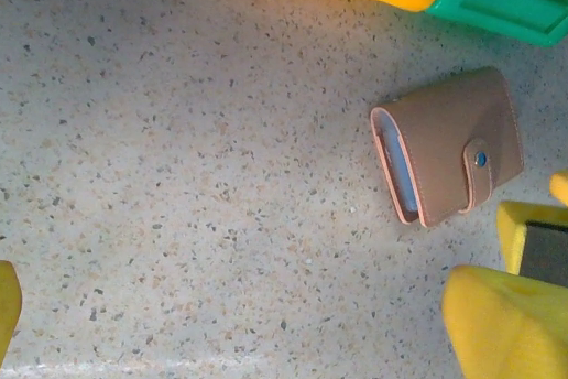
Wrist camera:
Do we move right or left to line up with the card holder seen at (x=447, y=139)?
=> right
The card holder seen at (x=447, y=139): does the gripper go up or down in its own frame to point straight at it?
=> down
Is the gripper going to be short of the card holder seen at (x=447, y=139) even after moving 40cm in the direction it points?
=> no
